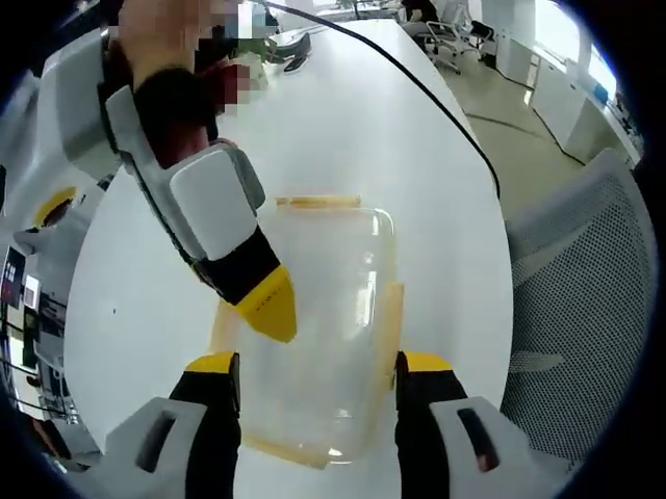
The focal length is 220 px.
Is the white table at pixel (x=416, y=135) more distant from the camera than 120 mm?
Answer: Yes.
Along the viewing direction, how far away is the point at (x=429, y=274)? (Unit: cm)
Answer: 19.2 cm.
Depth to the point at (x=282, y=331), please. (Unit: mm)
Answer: 98 mm.
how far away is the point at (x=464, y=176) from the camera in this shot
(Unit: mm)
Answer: 227 mm.
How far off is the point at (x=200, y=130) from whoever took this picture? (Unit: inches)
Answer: 2.2 in.
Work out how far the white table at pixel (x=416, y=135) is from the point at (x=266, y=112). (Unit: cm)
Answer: 30.4 cm.
